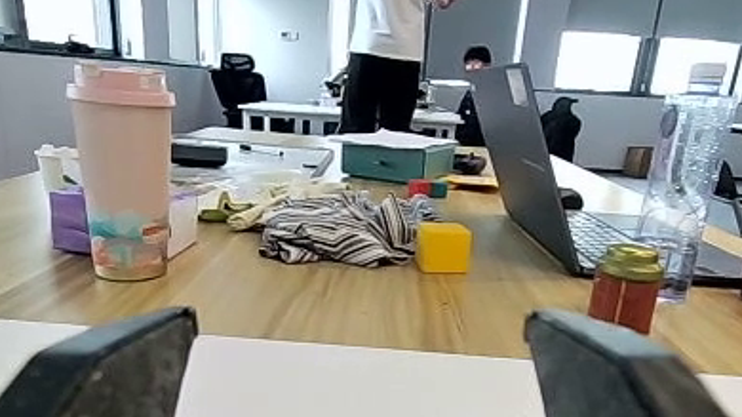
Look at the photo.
In the real world, how long is the cup?
=> 18.3 cm
How far off is the cup from whoever took this picture?
=> 50.0 cm
